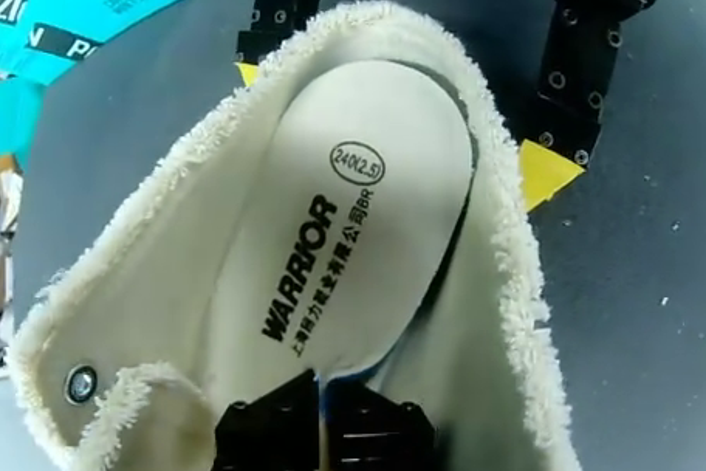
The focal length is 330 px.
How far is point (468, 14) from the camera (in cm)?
10.3
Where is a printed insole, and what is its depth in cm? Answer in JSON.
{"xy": [355, 202], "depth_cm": 9.7}
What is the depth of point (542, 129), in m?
0.07
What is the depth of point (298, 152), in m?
0.10
